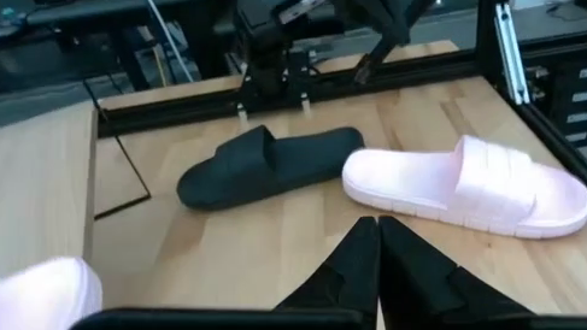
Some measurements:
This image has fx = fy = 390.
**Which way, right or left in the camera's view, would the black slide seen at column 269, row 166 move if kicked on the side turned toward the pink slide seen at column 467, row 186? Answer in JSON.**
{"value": "left"}

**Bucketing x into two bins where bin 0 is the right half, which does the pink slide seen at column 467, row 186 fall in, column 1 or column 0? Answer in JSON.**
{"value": "column 0"}

